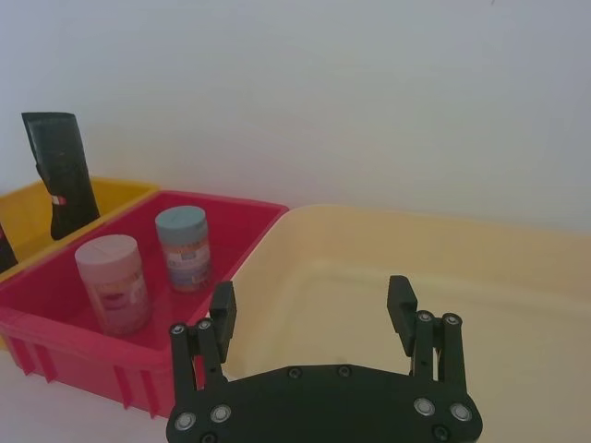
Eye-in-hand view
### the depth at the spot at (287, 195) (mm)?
452 mm

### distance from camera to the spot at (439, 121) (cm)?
36.3 cm

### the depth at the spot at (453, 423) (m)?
0.097 m

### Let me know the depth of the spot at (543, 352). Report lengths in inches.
11.8 in

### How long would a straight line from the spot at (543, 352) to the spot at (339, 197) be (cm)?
24.7 cm

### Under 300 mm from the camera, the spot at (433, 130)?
no

